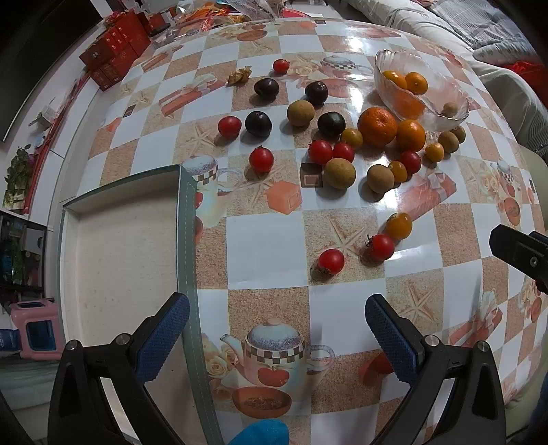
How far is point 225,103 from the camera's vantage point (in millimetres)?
212

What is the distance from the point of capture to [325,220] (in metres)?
0.173

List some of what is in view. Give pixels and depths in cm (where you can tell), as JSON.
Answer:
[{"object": "pink stool", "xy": [34, 328]}, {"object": "empty tray", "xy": [123, 259], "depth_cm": 17.9}]

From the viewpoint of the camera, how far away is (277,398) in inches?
5.69

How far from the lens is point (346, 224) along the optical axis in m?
0.171

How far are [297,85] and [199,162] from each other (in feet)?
0.491

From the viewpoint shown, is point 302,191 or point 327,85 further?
point 327,85

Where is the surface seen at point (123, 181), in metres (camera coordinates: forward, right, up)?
(0.167, -0.154, 0.053)

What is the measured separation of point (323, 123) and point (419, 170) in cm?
10.9

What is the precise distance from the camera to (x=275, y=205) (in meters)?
0.180

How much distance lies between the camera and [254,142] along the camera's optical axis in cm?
19.6

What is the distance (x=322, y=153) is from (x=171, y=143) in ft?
0.555

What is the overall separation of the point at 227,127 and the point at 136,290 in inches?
7.25

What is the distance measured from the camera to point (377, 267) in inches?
6.31

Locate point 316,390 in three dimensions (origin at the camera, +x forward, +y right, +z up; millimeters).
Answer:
(144, 34, -135)

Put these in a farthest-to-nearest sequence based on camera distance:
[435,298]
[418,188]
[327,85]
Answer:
1. [327,85]
2. [418,188]
3. [435,298]

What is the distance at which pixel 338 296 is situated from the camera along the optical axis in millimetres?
159

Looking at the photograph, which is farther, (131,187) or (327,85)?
(327,85)
